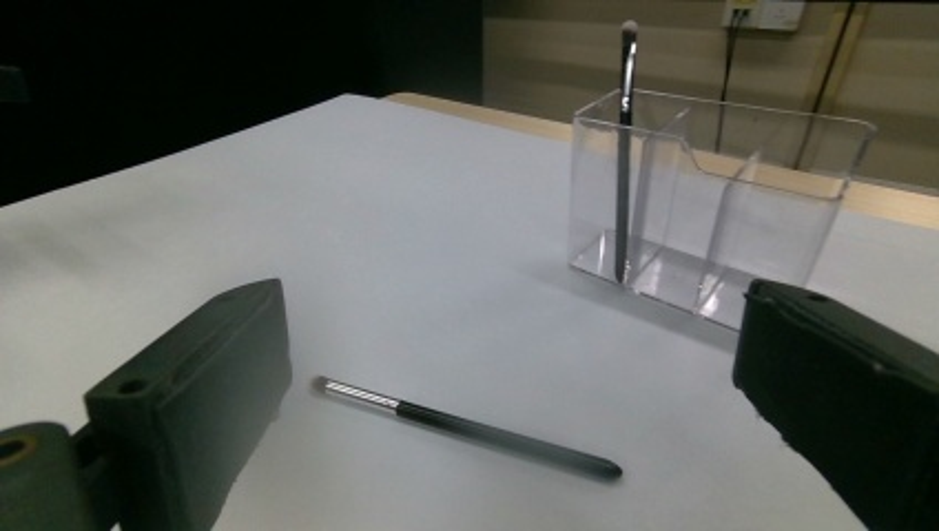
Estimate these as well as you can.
Would turning the camera right reduce the error in centring the holder at 698,233?
Answer: Yes
If the frame stays fixed, which way must the picture move to put the holder at 698,233 in the centre, right or left?
Answer: Left
